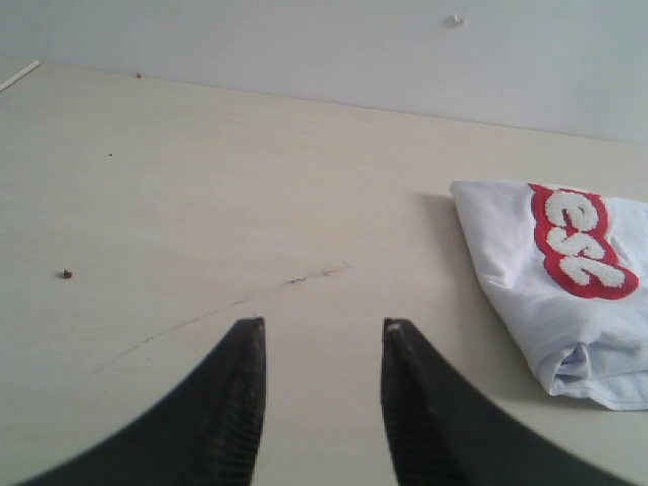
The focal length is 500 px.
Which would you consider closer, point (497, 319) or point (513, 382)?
point (513, 382)

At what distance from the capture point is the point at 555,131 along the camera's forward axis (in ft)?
2.253

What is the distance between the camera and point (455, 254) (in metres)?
0.436

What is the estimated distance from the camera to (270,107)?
2.058 feet

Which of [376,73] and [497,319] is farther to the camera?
[376,73]

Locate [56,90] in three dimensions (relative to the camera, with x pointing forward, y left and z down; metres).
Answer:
(0.581, 0.311, -0.178)

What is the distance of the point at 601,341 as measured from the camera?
32.6cm

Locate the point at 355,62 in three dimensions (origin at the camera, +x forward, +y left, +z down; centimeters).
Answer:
(62.9, -3.9, -22.9)

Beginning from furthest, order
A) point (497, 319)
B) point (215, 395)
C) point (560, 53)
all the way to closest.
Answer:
1. point (560, 53)
2. point (497, 319)
3. point (215, 395)

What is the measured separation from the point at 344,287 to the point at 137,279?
0.498 feet

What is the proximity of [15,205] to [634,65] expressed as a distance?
700mm

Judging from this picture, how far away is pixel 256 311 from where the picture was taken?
13.95 inches

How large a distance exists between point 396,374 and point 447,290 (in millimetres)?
296

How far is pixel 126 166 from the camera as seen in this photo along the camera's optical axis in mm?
474

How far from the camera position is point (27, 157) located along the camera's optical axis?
0.464m

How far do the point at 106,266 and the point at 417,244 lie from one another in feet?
0.826

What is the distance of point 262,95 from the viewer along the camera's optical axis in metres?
0.652

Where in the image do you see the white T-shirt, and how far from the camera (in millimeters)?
[569, 294], 384 millimeters
